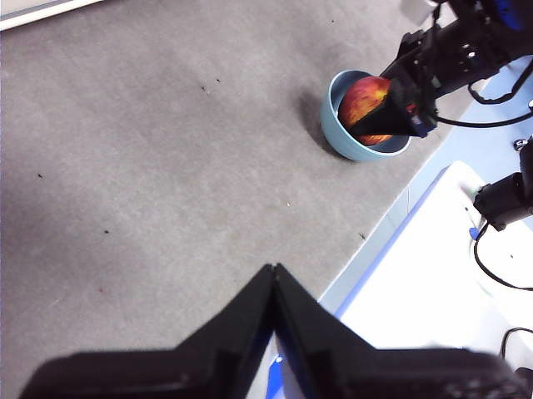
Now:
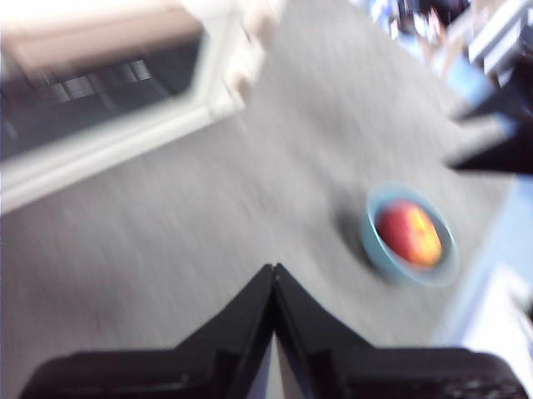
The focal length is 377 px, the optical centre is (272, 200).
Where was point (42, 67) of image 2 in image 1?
out of view
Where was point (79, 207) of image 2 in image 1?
[15, 65]
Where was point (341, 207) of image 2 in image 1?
[304, 93]
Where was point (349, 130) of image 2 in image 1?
[320, 13]
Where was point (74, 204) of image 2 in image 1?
[9, 62]
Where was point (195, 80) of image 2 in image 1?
out of view
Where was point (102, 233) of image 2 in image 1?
[42, 95]
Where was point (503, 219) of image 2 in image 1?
[465, 119]
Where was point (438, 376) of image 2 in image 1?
on the gripper
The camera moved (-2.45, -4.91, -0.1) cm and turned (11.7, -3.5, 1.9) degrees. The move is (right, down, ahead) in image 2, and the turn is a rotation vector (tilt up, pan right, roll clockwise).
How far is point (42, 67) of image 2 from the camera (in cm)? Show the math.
Same point in image 1: out of view, so can't triangulate
Depth by eye ≈ 23.4 cm
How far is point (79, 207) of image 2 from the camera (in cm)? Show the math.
Same point in image 1: (15, 65)
Lens distortion: small
With the camera's turn undone = (15, 65) rotated by (-11.7, 3.5, -1.9) degrees = (55, 158)
Disparity in y = 158 - 207 = -49 px
Pixels from centre = 158 - 200 = -42 px
Depth = (focal length · move down - pixels from centre · move ahead) / disparity = (377 · (-4.91) - (-42) · (-0.1)) / (-49) = (-1851.07 - 4.2) / (-49) = -1855.27 / (-49) = 37.9 cm
